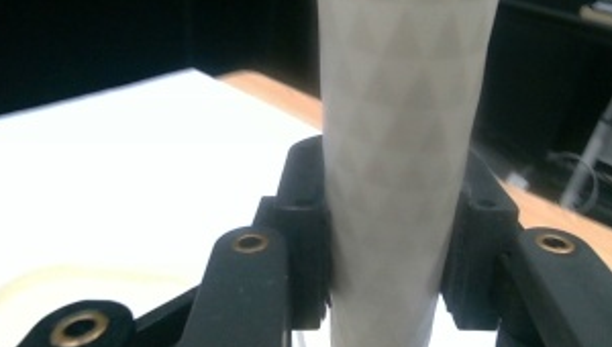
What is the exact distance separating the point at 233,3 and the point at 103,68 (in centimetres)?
47.4

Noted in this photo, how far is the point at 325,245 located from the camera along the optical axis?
0.08 meters

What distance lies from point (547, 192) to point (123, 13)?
1.51 meters

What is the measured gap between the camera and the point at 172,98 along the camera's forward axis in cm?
50.8

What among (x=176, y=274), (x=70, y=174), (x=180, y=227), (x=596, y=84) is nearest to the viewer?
(x=176, y=274)

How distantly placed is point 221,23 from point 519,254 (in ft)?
4.77

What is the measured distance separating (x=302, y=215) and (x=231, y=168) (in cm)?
33.8

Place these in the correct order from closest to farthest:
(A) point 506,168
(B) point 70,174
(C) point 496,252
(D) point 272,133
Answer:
1. (C) point 496,252
2. (B) point 70,174
3. (D) point 272,133
4. (A) point 506,168

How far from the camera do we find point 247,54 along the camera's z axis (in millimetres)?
1555

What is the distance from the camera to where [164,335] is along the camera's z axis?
0.227 ft

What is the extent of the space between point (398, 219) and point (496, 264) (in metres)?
0.02

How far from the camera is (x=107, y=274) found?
0.960 ft

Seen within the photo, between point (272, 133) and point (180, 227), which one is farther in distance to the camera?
point (272, 133)

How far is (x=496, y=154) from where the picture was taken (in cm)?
179.7

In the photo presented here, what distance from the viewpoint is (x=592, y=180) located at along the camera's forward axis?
4.658ft

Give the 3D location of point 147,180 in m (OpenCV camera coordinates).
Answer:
(-0.131, 0.006, 0.381)

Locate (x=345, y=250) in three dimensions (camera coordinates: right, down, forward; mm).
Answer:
(7, 14, 80)

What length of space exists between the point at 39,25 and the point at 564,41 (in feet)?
5.06

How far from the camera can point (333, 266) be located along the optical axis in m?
0.09

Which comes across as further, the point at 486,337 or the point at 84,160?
the point at 84,160

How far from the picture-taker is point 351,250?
0.08 m

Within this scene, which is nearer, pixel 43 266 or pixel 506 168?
pixel 43 266

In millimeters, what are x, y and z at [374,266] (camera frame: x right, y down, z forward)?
(12, 16, 78)
